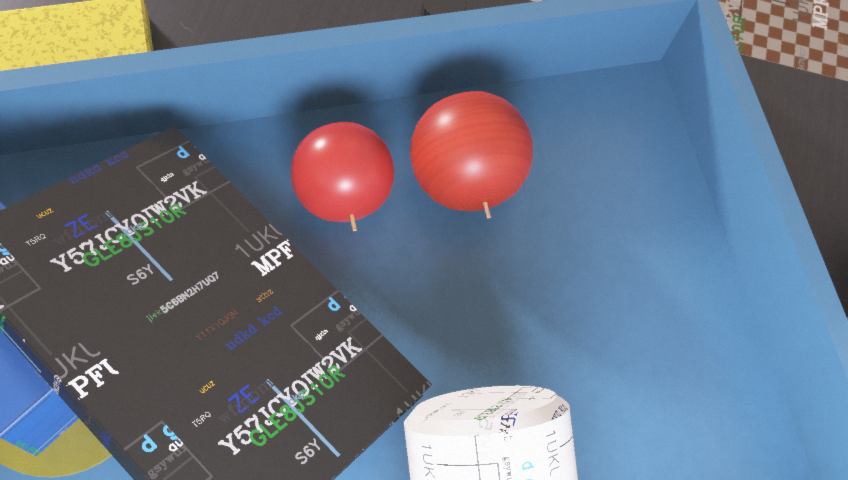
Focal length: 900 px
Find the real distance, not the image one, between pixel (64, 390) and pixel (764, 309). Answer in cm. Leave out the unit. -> 41.7
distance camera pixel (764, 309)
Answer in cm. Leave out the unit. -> 57.7
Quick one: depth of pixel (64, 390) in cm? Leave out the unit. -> 43.8
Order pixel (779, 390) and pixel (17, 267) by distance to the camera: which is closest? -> pixel (17, 267)
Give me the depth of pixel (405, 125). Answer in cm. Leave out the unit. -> 62.0
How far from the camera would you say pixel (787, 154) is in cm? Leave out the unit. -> 64.3
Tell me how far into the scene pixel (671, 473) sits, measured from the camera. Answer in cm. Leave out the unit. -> 54.6
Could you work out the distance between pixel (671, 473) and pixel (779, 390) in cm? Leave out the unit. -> 9.2
